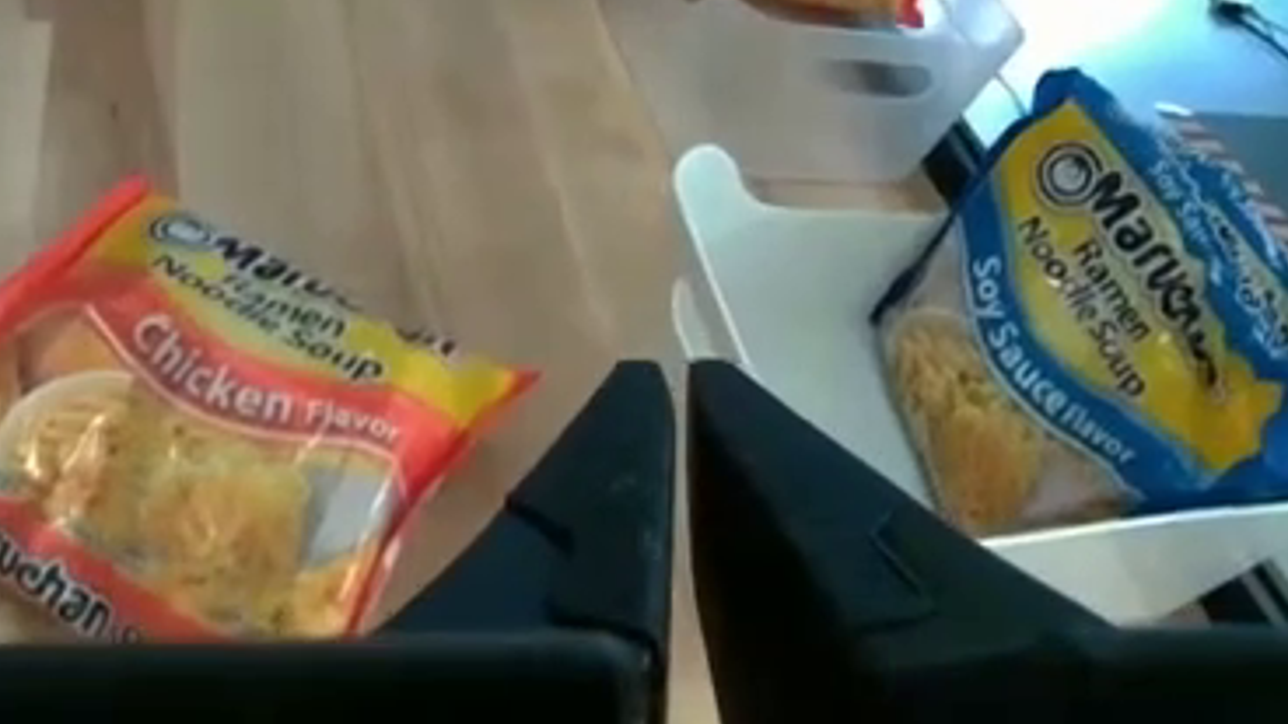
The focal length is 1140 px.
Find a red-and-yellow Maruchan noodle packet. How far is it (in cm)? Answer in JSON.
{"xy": [176, 438], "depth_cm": 27.4}
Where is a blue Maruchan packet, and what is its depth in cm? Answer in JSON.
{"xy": [1132, 372], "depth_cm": 31.9}
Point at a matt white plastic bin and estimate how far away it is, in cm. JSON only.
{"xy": [789, 267], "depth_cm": 38.8}
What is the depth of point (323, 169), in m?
0.406
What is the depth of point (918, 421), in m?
0.374
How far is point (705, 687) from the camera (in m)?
0.306
